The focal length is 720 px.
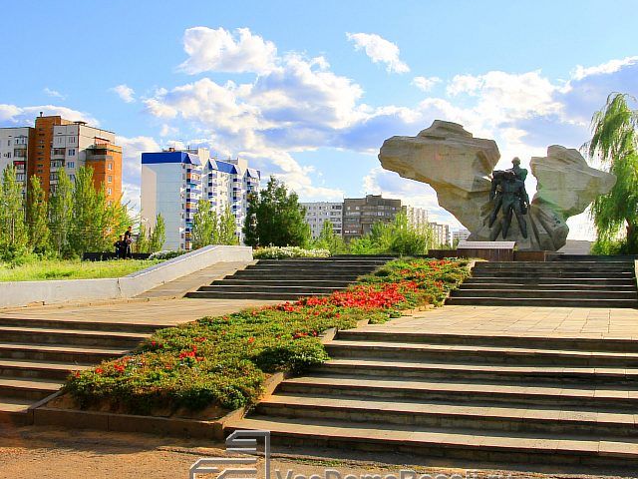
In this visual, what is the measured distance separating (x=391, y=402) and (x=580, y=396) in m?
1.82

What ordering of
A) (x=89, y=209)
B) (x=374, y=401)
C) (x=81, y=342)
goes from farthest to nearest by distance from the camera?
(x=89, y=209) → (x=81, y=342) → (x=374, y=401)

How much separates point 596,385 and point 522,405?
916 mm

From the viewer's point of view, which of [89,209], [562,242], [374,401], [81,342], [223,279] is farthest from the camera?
[89,209]

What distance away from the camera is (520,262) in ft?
55.1

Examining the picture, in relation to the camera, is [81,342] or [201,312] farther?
[201,312]

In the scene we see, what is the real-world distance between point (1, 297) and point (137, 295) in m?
3.47

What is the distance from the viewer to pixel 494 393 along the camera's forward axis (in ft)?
23.2

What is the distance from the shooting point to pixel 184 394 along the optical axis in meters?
7.06

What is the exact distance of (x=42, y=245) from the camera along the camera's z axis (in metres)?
43.7

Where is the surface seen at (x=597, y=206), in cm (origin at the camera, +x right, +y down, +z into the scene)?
(1093, -131, 2779)

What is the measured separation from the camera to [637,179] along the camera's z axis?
27.2 metres

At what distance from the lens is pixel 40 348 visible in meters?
9.56

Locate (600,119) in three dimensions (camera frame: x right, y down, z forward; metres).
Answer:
(11.47, -4.89, 28.70)

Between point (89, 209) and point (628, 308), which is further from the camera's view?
point (89, 209)

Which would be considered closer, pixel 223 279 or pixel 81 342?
pixel 81 342

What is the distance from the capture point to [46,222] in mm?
45230

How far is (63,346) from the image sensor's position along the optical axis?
9.89 m

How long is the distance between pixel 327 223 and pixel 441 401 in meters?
48.6

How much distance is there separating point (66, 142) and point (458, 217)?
2218 inches

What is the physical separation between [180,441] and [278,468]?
4.00 feet

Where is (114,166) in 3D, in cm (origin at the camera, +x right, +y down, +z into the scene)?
(-2139, -772, 7633)

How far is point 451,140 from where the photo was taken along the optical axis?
27.2 metres
